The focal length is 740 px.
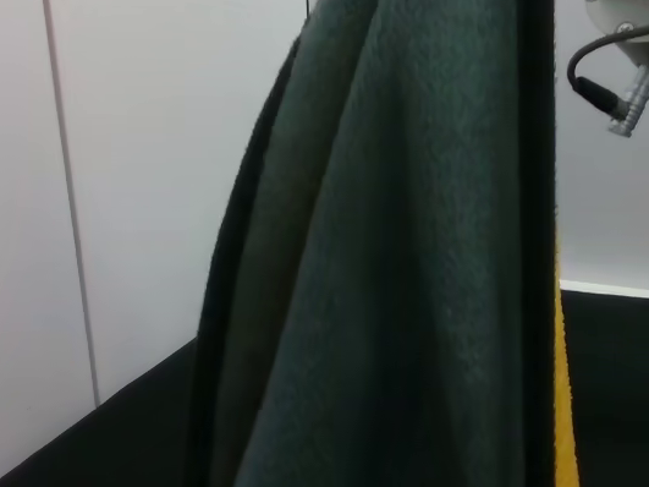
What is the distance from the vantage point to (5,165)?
451mm

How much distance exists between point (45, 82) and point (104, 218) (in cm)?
10.7

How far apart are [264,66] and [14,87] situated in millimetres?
315

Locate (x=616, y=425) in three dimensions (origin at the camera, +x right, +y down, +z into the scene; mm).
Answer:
(203, 126, 522)

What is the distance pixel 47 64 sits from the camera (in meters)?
0.471

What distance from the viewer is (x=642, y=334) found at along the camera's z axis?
657 mm

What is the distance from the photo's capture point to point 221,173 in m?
0.680

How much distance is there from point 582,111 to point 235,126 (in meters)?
0.348

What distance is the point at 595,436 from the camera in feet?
1.670

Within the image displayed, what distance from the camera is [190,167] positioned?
0.631 m

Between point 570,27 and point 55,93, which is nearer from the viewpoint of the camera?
point 55,93

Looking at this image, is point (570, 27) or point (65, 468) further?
point (570, 27)

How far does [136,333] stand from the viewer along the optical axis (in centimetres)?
58.8

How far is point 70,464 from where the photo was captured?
489 mm

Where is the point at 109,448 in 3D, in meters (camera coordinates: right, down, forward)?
(-0.144, 0.137, 0.505)

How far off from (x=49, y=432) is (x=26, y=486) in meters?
0.050
